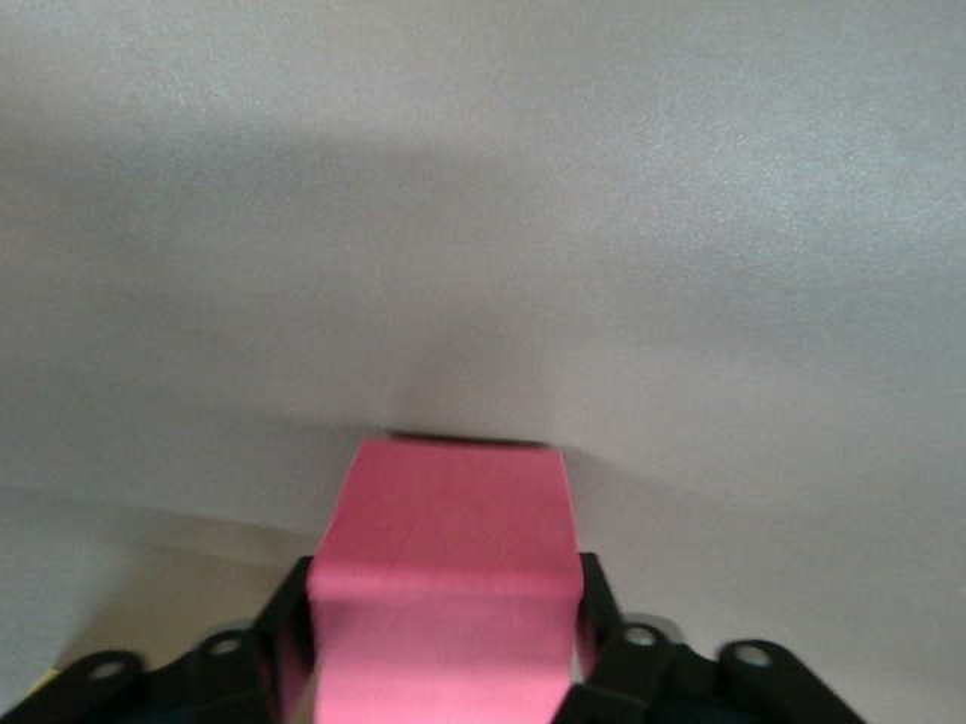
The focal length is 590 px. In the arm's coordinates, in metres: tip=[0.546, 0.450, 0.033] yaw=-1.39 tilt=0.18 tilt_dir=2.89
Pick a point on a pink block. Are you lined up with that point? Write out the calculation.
Pink block: pixel (450, 558)
Going straight down, the gripper lands at: (448, 576)
Gap right in the picture ≈ 0.004 m
Gap up in the picture ≈ 0.022 m
Picture right, in the arm's axes = (cos(yaw), sin(yaw)) = (cos(-1.39), sin(-1.39)) = (0.180, -0.984)
Picture up, in the arm's axes = (-sin(yaw), cos(yaw)) = (0.984, 0.180)
Move = gap right * picture right + gap up * picture up = 0.004 * (0.180, -0.984) + 0.022 * (0.984, 0.180) = (0.022, 0.000) m
Target = tip + move = (0.546, 0.450) + (0.022, 0.000) = (0.568, 0.450) m
Length of the move = sqrt(0.022^2 + 0.000^2) = 0.022 m
Lined up (within 0.02 m)? 0.022 >= 0.02, so no
